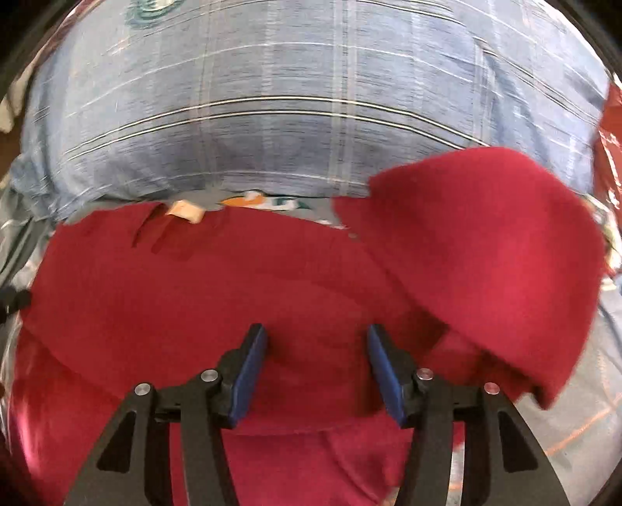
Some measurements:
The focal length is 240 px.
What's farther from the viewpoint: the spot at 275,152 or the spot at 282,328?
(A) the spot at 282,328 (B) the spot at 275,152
B
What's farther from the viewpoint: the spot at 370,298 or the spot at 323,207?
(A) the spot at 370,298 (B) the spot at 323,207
B
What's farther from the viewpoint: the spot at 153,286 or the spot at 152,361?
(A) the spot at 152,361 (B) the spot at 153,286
B
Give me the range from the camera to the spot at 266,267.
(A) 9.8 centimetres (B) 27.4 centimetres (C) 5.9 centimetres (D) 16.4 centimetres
D
